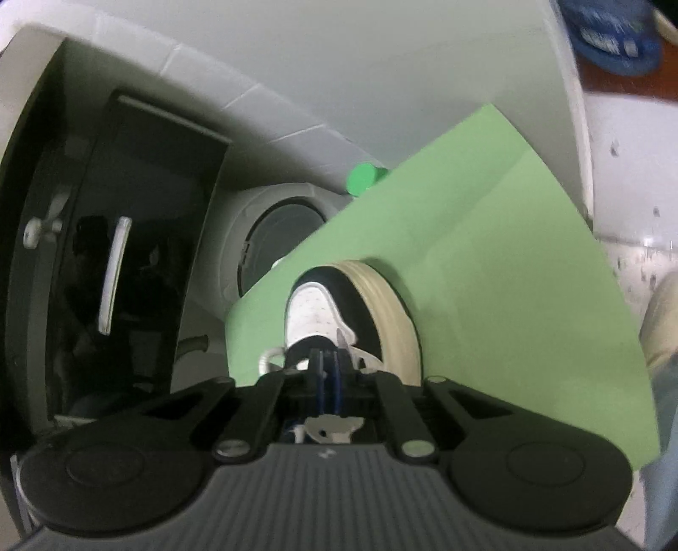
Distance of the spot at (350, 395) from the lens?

Roughly 10 cm

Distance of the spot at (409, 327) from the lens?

Roughly 22 cm

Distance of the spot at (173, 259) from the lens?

Roughly 39 cm

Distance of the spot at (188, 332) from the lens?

Roughly 78 cm

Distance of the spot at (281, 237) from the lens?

Roughly 52 cm

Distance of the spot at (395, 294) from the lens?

Roughly 24 cm

